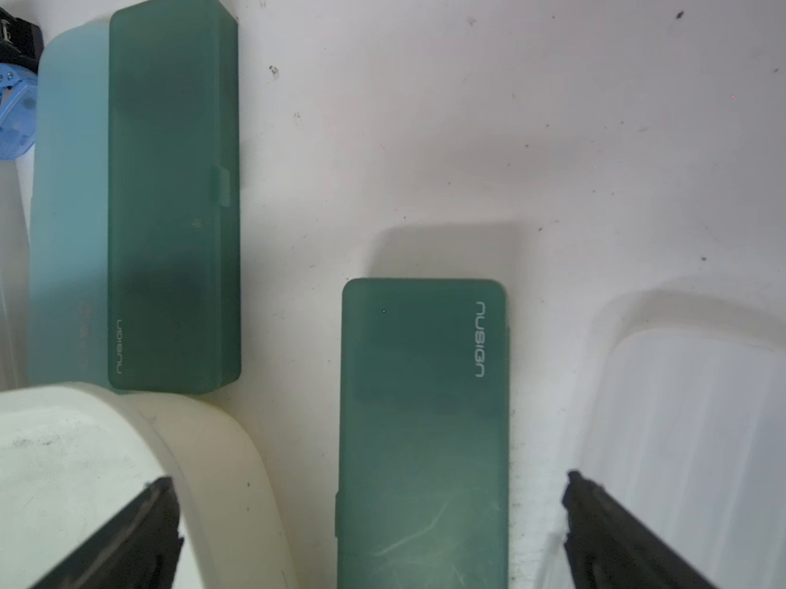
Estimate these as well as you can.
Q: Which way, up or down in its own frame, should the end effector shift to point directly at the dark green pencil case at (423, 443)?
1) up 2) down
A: 2) down
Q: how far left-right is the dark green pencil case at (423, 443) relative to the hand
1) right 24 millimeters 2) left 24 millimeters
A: 1) right 24 millimeters
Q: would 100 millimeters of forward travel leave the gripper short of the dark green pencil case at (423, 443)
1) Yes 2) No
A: 2) No
